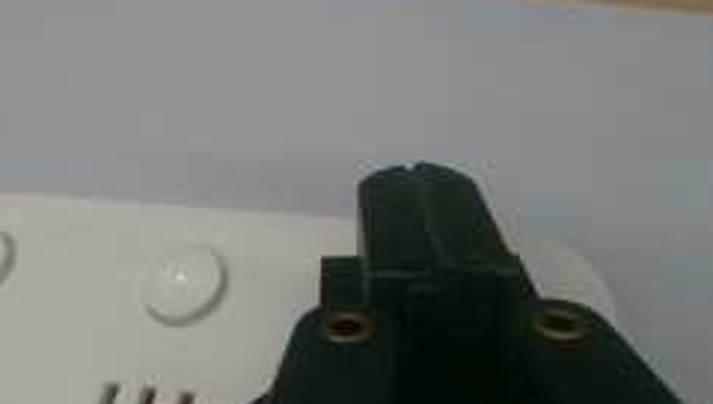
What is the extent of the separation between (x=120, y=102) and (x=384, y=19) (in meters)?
0.08

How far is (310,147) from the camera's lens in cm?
16.8

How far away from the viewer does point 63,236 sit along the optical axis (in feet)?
0.38

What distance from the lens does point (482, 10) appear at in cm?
19.0

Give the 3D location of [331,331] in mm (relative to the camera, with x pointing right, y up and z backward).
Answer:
(-3, -14, -72)

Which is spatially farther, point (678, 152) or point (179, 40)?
point (179, 40)

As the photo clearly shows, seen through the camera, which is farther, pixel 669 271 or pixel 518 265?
pixel 669 271

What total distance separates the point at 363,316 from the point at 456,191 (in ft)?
0.09

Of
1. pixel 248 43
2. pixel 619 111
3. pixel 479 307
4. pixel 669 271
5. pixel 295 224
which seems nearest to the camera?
pixel 479 307

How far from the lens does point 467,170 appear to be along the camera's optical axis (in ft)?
0.53

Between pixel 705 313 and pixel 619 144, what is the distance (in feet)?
0.15

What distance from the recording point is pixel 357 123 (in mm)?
171

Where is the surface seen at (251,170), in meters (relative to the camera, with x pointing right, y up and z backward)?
(-0.027, 0.008, -0.165)

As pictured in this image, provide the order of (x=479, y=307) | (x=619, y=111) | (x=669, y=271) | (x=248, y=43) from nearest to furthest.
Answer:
(x=479, y=307) < (x=669, y=271) < (x=619, y=111) < (x=248, y=43)

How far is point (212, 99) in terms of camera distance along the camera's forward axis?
0.18 m

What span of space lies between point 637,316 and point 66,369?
0.364 feet

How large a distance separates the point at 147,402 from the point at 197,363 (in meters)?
0.01

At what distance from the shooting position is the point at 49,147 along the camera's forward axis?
0.17 metres

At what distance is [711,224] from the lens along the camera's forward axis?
0.487 ft

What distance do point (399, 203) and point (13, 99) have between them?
144 mm

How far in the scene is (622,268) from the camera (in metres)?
0.14

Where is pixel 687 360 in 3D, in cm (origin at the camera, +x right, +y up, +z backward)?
(6.7, -3.2, -13.2)

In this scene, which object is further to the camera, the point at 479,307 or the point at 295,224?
the point at 295,224
